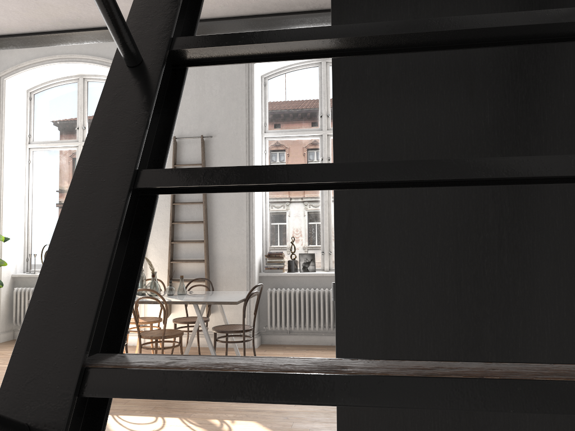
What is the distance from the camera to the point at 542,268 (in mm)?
1107

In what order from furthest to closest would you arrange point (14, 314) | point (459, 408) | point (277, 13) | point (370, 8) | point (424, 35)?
point (14, 314) → point (277, 13) → point (370, 8) → point (424, 35) → point (459, 408)

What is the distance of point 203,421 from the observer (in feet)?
12.3

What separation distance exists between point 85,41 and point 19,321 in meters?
5.64

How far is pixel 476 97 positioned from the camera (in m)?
1.15

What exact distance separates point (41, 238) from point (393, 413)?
7503mm

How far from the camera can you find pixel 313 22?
2.55 m

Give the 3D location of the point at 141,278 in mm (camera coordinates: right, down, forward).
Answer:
(-1620, 652, 5515)

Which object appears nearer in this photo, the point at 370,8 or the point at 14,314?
the point at 370,8

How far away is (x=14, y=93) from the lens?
24.1 feet

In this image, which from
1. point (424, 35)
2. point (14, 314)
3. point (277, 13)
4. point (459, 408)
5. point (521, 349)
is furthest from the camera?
point (14, 314)

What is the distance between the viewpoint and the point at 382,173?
1.85 feet

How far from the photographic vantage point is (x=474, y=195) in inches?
44.7

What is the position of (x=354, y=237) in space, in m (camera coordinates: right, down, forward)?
(0.16, 0.04, 1.17)

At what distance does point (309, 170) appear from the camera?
0.58m

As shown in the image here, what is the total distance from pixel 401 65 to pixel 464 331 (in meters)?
0.63

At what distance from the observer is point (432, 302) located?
114cm

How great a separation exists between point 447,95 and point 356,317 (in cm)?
56

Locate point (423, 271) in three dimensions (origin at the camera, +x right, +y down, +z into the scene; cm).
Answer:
(31, 12, 114)

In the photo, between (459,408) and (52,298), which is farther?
(52,298)

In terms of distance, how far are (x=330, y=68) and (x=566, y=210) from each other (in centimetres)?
625

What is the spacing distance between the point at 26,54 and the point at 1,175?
177cm

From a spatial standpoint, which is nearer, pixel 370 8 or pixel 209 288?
pixel 370 8
